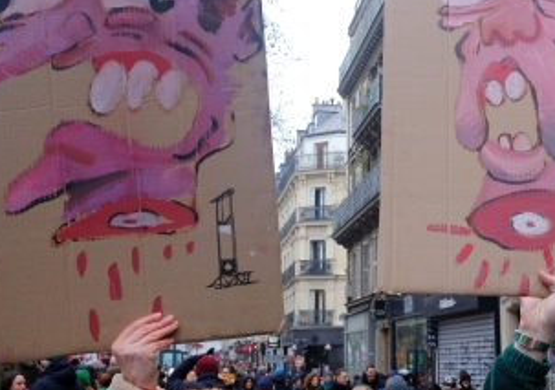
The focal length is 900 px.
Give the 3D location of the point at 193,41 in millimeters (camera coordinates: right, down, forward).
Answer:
(-237, -437, 2597)

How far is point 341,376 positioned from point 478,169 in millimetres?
14417

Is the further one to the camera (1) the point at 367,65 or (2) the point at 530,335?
(1) the point at 367,65

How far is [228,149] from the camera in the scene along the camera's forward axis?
8.32 ft

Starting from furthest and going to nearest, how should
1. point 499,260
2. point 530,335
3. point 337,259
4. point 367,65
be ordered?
point 337,259
point 367,65
point 499,260
point 530,335

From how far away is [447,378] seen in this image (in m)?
24.6

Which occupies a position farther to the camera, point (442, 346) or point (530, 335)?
point (442, 346)

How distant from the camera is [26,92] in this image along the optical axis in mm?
2521

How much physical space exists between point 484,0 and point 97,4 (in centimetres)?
113

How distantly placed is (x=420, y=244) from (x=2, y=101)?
120cm

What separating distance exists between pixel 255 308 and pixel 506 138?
875mm

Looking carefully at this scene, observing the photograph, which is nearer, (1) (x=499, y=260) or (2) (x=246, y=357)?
(1) (x=499, y=260)

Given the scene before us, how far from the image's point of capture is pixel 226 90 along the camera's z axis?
2.57m

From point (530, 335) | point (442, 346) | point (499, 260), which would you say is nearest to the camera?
point (530, 335)

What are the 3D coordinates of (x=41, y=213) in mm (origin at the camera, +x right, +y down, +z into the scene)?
(-633, 50, 2495)

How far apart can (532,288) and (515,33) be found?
2.56 feet

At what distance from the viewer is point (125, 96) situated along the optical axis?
256cm

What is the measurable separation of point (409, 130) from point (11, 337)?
121cm

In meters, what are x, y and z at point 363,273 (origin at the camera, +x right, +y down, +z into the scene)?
(3.45, 3.16, 35.87)

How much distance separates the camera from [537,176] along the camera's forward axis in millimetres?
2547

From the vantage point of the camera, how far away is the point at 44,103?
2.53m

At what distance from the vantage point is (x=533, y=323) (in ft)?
7.05

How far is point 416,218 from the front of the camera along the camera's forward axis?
251 centimetres
